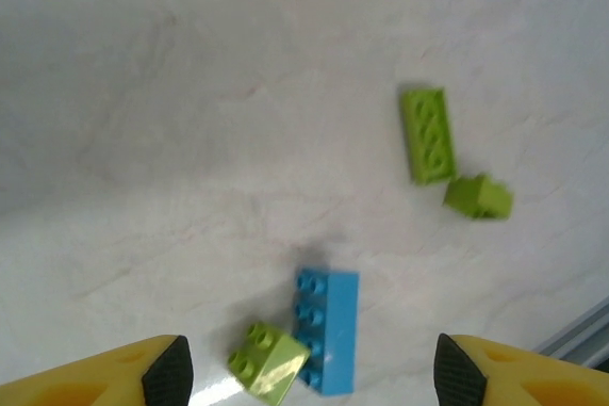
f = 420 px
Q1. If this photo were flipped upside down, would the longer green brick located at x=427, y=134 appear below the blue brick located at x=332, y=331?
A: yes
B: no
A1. A

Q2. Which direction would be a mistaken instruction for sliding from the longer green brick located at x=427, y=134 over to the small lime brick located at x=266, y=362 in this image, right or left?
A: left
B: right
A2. B

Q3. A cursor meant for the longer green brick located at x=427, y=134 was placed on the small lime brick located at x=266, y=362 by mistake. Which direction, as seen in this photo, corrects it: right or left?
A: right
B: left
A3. A

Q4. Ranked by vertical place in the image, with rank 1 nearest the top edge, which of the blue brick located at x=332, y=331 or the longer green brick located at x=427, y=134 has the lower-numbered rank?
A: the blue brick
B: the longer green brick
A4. B

